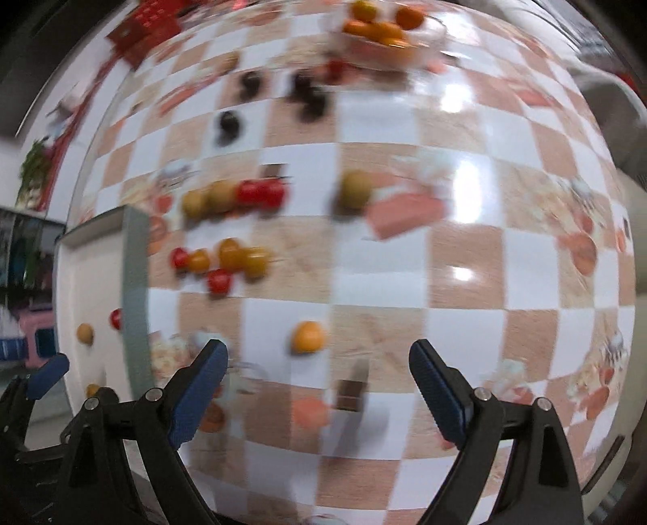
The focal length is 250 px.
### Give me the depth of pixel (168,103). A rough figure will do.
23 cm.

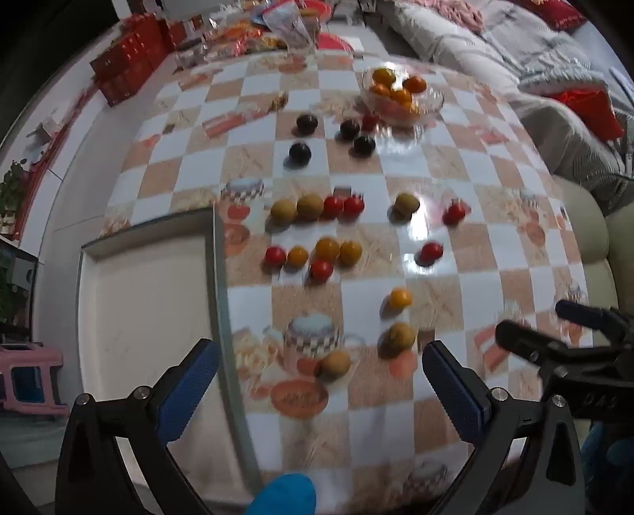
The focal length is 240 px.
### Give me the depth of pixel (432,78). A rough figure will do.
35 cm.

